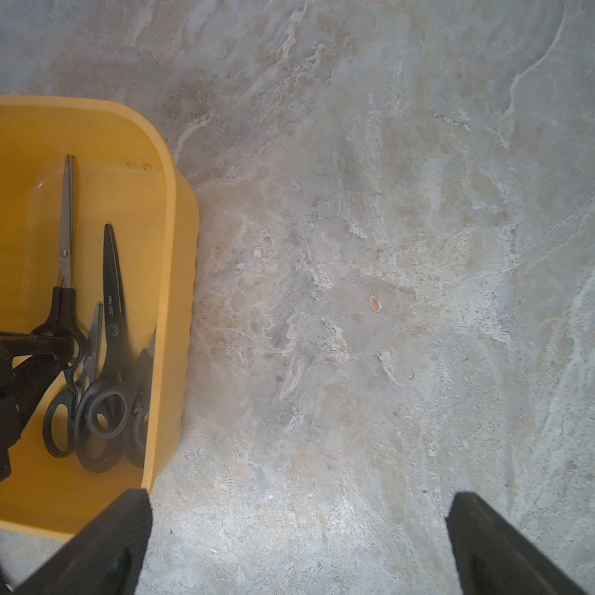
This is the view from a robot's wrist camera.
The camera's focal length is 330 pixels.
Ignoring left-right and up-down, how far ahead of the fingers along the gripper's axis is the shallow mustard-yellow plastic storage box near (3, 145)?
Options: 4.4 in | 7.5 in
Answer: 7.5 in
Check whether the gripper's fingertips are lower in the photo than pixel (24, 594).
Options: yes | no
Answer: no
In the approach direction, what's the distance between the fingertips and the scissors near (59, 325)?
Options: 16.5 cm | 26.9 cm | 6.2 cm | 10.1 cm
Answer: 16.5 cm
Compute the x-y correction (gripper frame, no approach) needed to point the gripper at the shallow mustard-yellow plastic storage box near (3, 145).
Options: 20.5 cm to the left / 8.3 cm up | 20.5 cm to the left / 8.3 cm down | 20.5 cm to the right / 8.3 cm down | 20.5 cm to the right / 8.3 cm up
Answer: 20.5 cm to the left / 8.3 cm up
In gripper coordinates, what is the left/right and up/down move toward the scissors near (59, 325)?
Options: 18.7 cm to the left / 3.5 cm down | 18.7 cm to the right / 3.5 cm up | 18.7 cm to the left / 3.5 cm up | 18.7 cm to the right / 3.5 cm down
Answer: 18.7 cm to the left / 3.5 cm down
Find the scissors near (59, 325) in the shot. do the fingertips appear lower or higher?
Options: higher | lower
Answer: lower
